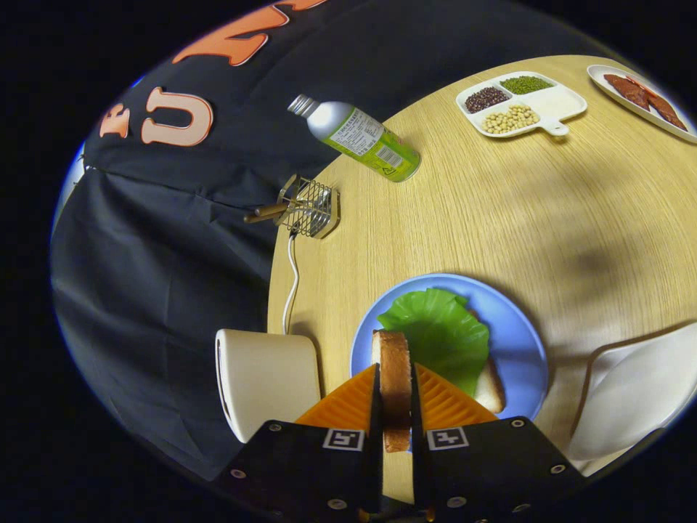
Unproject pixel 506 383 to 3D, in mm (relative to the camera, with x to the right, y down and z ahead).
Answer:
(114, 107, 128)

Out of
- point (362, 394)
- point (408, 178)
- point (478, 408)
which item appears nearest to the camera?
point (478, 408)

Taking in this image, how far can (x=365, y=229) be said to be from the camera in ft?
1.15

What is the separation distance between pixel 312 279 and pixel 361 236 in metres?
0.15

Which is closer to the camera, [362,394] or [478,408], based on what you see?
[478,408]

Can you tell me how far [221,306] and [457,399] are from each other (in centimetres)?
90.5

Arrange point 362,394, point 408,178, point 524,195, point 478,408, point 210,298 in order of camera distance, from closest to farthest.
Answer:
point 478,408 < point 362,394 < point 524,195 < point 408,178 < point 210,298

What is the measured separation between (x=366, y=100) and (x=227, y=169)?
58.4cm

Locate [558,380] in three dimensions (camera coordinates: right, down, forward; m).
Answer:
(0.148, 0.102, 0.100)

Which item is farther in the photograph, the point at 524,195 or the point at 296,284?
the point at 296,284

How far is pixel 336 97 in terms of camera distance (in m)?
0.40

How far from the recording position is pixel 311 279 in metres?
0.45

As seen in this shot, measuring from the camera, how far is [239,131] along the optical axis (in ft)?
1.70

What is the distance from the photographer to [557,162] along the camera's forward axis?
0.14m

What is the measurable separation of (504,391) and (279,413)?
298 mm

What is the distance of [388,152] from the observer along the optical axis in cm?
26.3

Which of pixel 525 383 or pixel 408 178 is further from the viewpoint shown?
pixel 408 178

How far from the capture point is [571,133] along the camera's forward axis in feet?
0.40

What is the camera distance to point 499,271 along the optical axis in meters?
0.17

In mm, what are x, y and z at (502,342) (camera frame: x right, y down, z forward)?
(112, 70, 141)

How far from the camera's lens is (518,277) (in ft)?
0.51

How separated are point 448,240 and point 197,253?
0.95m

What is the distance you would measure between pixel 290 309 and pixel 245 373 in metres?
0.23
